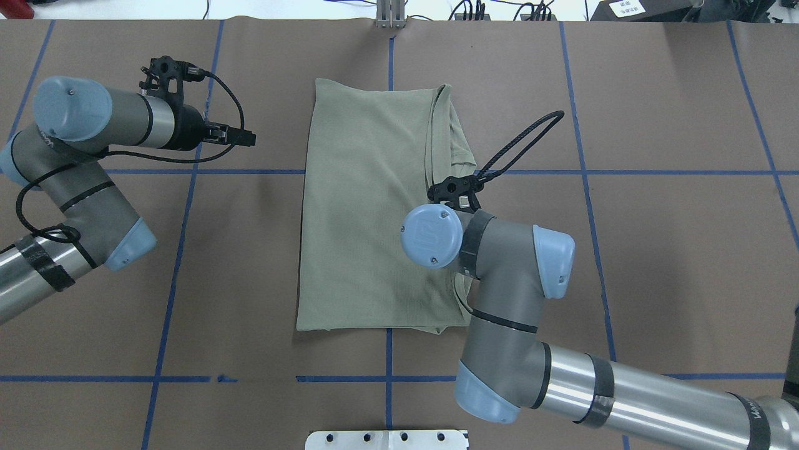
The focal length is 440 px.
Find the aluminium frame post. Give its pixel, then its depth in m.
(390, 14), 0.991 m
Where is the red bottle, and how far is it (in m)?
(12, 9), 1.118 m
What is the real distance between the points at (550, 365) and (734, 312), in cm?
56.4
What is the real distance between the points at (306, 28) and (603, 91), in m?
0.696
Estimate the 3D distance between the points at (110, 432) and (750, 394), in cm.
109.0
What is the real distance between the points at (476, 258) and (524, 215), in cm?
40.0
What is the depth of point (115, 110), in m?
0.551
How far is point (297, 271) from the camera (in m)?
0.821
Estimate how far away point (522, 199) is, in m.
0.884
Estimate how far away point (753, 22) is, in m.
1.045
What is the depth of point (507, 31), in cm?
102.9
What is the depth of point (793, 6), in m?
1.192
